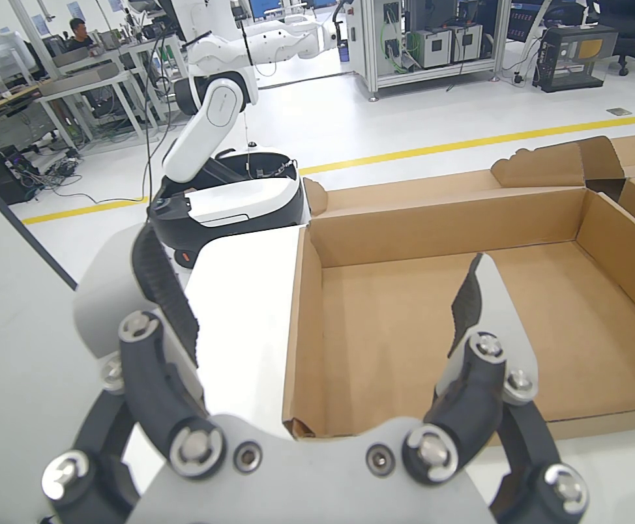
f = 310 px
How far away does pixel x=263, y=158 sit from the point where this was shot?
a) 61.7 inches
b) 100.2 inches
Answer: a) 61.7 inches
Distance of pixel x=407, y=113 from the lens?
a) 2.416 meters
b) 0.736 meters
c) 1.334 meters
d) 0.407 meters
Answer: a) 2.416 meters
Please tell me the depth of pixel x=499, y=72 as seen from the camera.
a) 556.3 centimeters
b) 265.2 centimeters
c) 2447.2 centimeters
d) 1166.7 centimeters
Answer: b) 265.2 centimeters
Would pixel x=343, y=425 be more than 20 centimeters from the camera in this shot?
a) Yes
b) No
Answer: a) Yes
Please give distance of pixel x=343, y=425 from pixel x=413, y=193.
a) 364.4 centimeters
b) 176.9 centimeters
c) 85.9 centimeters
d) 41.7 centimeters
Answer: d) 41.7 centimeters
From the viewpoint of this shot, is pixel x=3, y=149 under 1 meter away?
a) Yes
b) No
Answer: b) No
